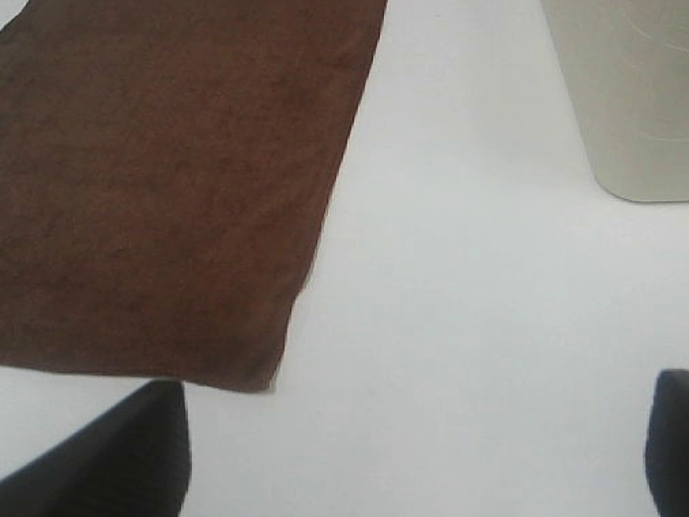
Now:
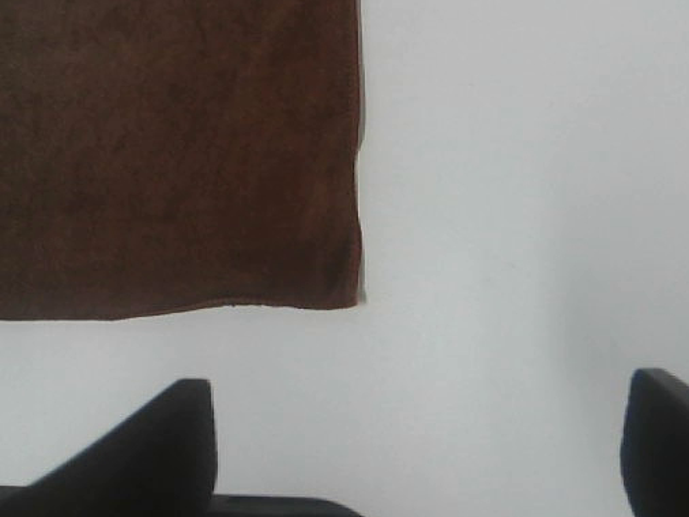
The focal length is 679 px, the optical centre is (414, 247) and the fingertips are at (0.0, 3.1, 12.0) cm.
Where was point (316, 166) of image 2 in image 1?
[266, 296]
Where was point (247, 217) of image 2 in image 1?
[199, 318]
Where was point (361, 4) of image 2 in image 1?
[327, 213]
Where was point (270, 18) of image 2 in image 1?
[263, 206]
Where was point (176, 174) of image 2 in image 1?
[153, 281]
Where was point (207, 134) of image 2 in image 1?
[189, 261]
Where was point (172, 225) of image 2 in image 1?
[134, 313]
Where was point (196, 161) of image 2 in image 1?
[173, 276]
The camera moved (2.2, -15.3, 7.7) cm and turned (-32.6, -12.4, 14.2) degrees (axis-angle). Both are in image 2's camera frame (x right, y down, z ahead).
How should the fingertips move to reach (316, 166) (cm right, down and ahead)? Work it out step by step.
Match in image 1: (266, 296)
Lens distortion: small
Corrected for the turn = (266, 296) rotated by (32.6, 12.4, -14.2) degrees = (375, -93)
Shift in y = -93 − 166 = -259 px
Pixels from centre = -93 − 247 = -340 px
Depth = (focal length × move down − pixels from centre × move ahead) ÷ shift = (679 × (-15.3) − (-340) × 7.7) ÷ (-259) = (-10388.7 − (-2618)) ÷ (-259) = -7770.7 ÷ (-259) = 30.0 cm
Right of the camera = (x − centre x) × depth ÷ focal length = (316 − 414) × 30.0 ÷ 679 = -4.3 cm
Down from the camera = (y − centre y) × depth ÷ focal length = (166 − 247) × 30.0 ÷ 679 = -3.6 cm
Offset = (right, down, depth) − fingertips = (-4.3, -3.6, 30.0) − (0.0, 3.1, 12.0) = (-4.3, -6.7, 18.0) cm
Between the fingers? no
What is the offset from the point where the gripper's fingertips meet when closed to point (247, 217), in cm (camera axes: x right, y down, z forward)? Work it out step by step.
Match in image 1: (199, 318)
Lens distortion: small
Corrected for the turn = (199, 318) rotated by (32.6, 12.4, -14.2) degrees = (317, -47)
Shift in y = -47 − 217 = -264 px
Pixels from centre = -47 − 247 = -294 px
Depth = (focal length × move down − pixels from centre × move ahead) ÷ shift = (679 × (-15.3) − (-294) × 7.7) ÷ (-264) = (-10388.7 − (-2263.8)) ÷ (-264) = -8124.9 ÷ (-264) = 30.8 cm
Right of the camera = (x − centre x) × depth ÷ focal length = (247 − 414) × 30.8 ÷ 679 = -7.6 cm
Down from the camera = (y − centre y) × depth ÷ focal length = (217 − 247) × 30.8 ÷ 679 = -1.4 cm
Offset = (right, down, depth) − fingertips = (-7.6, -1.4, 30.8) − (0.0, 3.1, 12.0) = (-7.6, -4.5, 18.8) cm
Between the fingers? no
